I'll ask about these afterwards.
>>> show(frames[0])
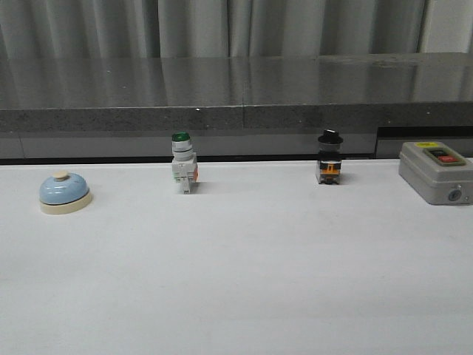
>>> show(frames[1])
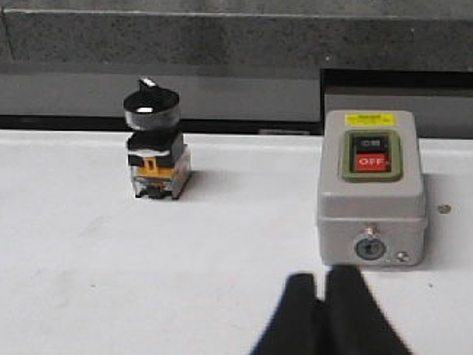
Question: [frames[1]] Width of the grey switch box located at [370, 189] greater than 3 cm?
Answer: yes

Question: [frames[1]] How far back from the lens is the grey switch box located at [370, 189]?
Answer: about 38.3 cm

